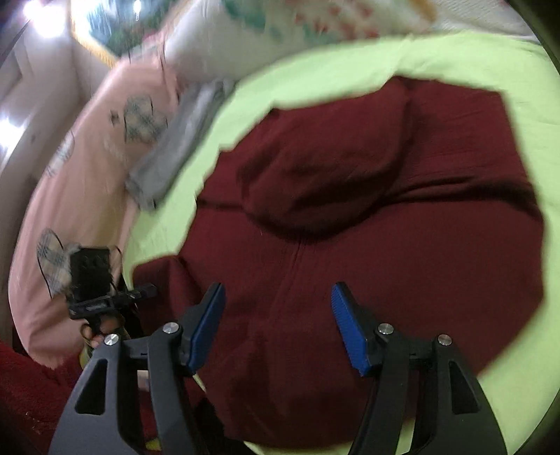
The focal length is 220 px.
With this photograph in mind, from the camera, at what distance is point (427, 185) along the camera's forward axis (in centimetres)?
15.0

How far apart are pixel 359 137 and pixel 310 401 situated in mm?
239

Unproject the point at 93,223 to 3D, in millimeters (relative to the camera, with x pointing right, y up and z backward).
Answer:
(-599, 22, -512)

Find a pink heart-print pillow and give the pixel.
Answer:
(87,157)

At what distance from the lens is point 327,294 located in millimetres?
168

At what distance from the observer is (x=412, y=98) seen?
0.650ft

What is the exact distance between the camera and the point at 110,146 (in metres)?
0.523

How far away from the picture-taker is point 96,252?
10.36 inches

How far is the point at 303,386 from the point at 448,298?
12.2 cm

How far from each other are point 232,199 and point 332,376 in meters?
0.267

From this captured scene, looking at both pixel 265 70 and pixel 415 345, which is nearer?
pixel 415 345

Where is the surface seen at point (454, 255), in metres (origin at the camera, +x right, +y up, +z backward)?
(0.122, -0.018, -0.111)

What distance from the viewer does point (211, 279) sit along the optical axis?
26.8cm

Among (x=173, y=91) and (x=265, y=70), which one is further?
(x=173, y=91)

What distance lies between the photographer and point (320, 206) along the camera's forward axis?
0.189 meters

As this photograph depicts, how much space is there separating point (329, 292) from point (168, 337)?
0.131 metres

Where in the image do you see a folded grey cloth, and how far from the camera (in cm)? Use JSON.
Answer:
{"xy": [182, 139], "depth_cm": 59.9}

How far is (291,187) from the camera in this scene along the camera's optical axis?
19.3 centimetres

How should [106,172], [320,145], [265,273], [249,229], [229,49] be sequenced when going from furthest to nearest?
[106,172] → [229,49] → [249,229] → [265,273] → [320,145]
